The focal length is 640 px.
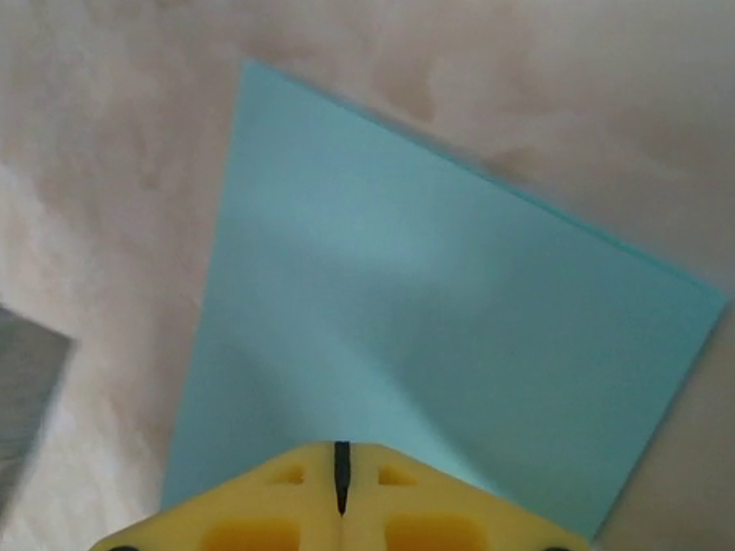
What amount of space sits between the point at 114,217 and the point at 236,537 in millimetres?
129

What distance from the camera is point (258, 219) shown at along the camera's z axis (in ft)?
0.43

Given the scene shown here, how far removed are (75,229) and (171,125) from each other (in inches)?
2.75

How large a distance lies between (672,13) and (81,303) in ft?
0.61

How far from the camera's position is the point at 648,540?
0.09m

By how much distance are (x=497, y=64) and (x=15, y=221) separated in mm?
211

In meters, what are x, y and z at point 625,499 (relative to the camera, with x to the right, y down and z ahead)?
(0.035, 0.030, 0.088)

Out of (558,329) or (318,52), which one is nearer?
(558,329)

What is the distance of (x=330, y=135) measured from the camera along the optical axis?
114 mm

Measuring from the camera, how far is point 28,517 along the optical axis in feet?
0.92

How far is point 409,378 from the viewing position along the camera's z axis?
0.366 ft

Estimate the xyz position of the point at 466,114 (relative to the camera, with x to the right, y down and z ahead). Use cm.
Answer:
(1.5, -2.4, 9.5)

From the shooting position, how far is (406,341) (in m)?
0.11

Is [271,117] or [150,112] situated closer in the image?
[271,117]

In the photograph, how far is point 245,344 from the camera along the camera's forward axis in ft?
0.47

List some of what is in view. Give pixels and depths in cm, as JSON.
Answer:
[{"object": "sheet", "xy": [455, 311], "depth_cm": 10.2}]

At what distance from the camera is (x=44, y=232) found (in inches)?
8.51

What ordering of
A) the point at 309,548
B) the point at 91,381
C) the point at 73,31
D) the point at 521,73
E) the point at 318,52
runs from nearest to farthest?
the point at 309,548
the point at 521,73
the point at 318,52
the point at 73,31
the point at 91,381
